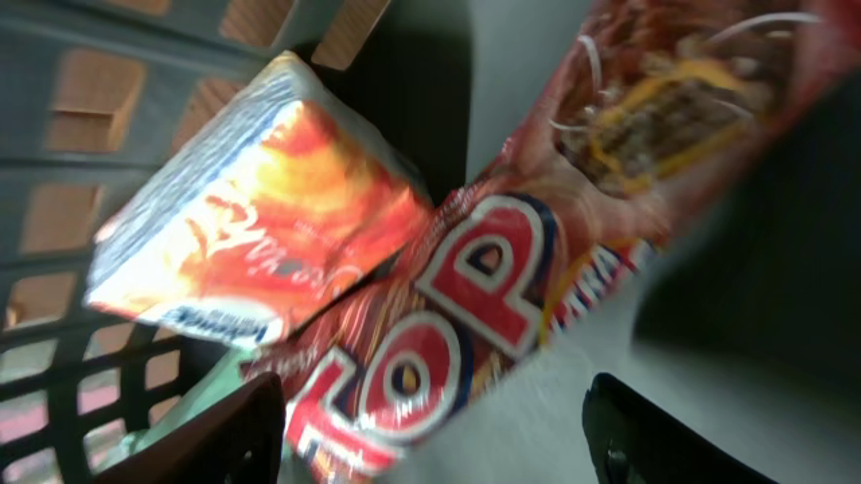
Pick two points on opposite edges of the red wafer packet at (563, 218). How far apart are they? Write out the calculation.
Real size ≈ 3.9 cm
Opposite edges: (500, 153), (623, 280)
Apparent size = √((623 − 500)² + (280 − 153)²) = 177 px
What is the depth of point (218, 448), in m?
0.069
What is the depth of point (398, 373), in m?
0.100
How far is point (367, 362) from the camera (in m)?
0.105
